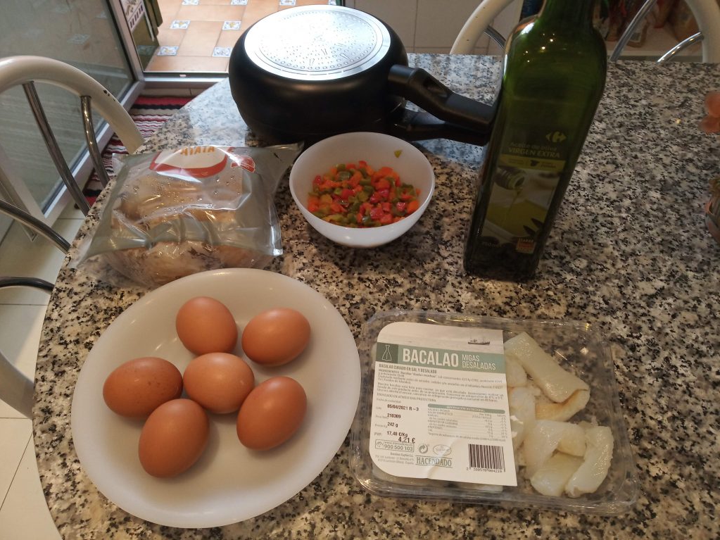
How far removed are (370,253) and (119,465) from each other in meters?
0.41

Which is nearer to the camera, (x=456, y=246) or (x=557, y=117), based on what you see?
(x=557, y=117)

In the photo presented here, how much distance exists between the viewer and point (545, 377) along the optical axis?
56 cm

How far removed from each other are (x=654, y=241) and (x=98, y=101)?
954mm

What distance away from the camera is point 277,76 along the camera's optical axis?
28.8 inches

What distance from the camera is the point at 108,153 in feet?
6.85

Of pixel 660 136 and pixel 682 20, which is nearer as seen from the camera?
pixel 660 136

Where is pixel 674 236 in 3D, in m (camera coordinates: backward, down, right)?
(-0.74, -0.05, 0.47)

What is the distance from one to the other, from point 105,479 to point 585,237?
0.69 metres

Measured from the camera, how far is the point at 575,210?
2.57ft

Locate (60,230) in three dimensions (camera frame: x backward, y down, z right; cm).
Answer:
(-183, -14, -110)

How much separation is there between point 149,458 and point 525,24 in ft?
1.86

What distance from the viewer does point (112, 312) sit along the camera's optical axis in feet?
2.17

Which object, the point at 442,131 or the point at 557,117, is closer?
the point at 557,117

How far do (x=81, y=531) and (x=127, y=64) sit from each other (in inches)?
92.5

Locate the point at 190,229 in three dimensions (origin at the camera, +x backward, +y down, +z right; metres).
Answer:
(-0.66, -0.05, -0.22)

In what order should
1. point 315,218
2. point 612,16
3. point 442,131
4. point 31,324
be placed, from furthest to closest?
point 612,16
point 31,324
point 442,131
point 315,218

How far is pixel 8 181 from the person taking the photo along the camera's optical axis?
4.97ft

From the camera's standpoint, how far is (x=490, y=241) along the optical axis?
2.13ft

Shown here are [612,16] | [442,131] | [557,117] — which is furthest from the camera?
[612,16]

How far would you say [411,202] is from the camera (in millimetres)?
737

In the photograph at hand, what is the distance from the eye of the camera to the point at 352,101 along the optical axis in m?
0.74

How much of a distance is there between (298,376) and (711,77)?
1025 millimetres
